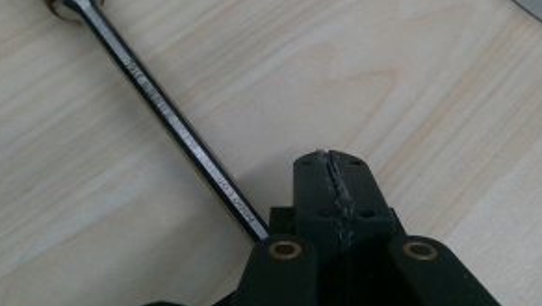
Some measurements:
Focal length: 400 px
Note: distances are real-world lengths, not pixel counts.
- What is the distance between pixel [13, 266] and pixel [28, 240], measured point to point?
- 0.7 cm
- What is the distance between pixel [15, 271] and pixel [323, 45], measured point to point?
Options: 35.8 cm | 19.9 cm | 11.0 cm | 6.1 cm
- 11.0 cm
- What is the distance between pixel [65, 238] and pixel [503, 49], measured point to point?
Options: 9.7 cm | 15.0 cm | 6.3 cm
- 15.0 cm
- I want the one farther from the camera, pixel [323, 45] or pixel [65, 238].
Options: pixel [323, 45] | pixel [65, 238]
- pixel [323, 45]
- What's the camera depth reading for pixel [15, 271]?
Options: 45.5 cm | 17.4 cm | 10.8 cm | 28.2 cm
- 10.8 cm
